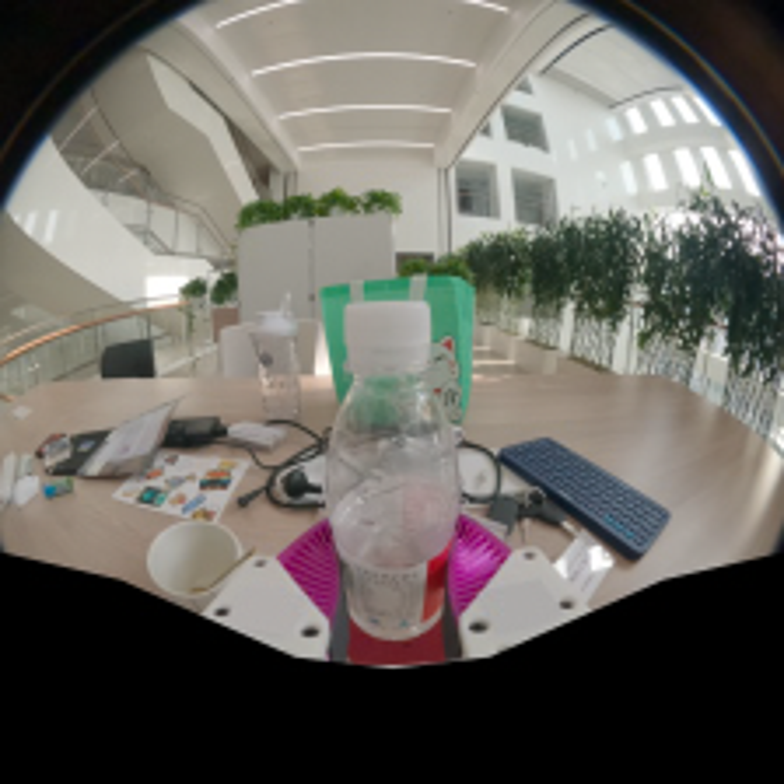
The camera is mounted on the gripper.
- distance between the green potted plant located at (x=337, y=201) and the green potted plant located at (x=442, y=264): 47.5 in.
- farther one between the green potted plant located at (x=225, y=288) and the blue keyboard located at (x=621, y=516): The green potted plant.
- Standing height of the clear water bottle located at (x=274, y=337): 7.8 in.
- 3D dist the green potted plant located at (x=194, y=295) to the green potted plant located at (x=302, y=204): 59.0 in.
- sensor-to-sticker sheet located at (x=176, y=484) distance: 13.4 in.
